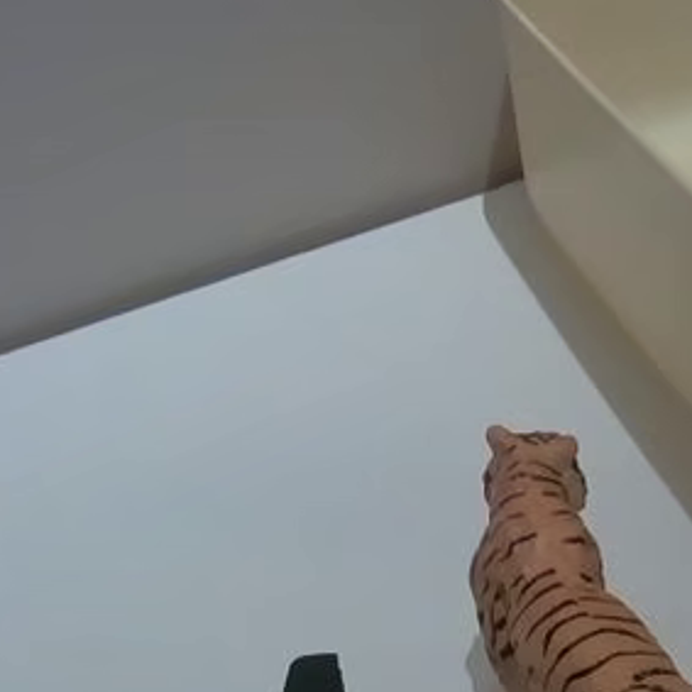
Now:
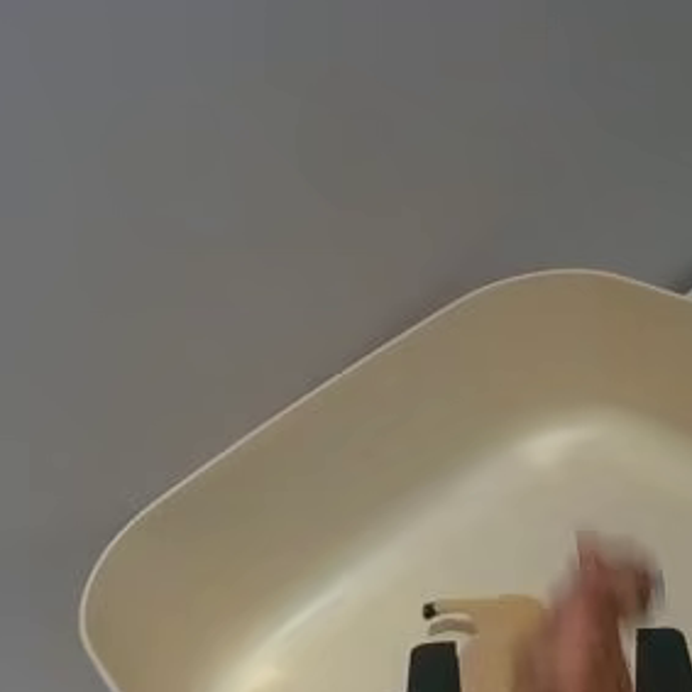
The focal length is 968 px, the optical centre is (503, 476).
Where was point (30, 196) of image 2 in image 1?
out of view
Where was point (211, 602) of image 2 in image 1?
[605, 62]
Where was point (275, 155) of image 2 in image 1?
out of view
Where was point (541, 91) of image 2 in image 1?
out of view
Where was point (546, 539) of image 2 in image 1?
out of view
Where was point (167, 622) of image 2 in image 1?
[563, 53]
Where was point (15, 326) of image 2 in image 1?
out of view
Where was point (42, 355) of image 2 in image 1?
out of view
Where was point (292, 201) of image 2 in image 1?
out of view
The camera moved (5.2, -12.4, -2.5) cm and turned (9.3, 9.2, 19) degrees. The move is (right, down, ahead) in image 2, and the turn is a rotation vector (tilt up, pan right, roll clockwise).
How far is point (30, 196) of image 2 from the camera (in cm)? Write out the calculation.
In image 1: out of view, so can't triangulate
Depth ≈ 26.6 cm
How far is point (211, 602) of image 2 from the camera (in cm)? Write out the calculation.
In image 1: (605, 62)
Lens distortion: small
Without the rotation = (605, 62) rotated by (-9.3, -9.2, -19) degrees = (342, 248)
Shift in y = 248 − 602 = -354 px
Pixels from centre = 248 − 476 = -228 px
Depth = (focal length × move down − pixels from centre × move ahead) ÷ shift = (968 × (-12.4) − (-228) × (-2.5)) ÷ (-354) = (-12003.2 − 570) ÷ (-354) = -12573.2 ÷ (-354) = 35.5 cm
